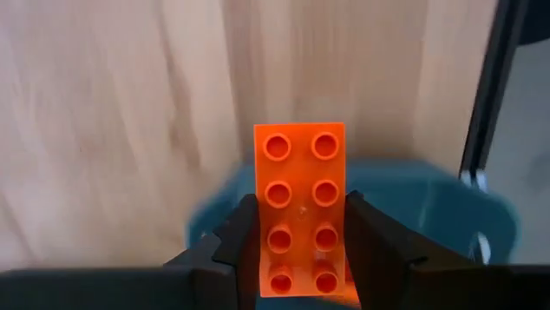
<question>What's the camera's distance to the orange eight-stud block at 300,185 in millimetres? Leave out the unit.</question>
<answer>98</answer>
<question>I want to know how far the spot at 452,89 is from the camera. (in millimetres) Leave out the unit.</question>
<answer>220</answer>
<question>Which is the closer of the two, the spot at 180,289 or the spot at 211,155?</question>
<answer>spot at 180,289</answer>
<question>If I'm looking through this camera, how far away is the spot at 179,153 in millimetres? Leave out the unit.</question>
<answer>252</answer>
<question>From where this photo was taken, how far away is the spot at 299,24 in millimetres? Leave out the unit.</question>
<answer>205</answer>
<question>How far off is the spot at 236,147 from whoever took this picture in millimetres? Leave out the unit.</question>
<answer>248</answer>
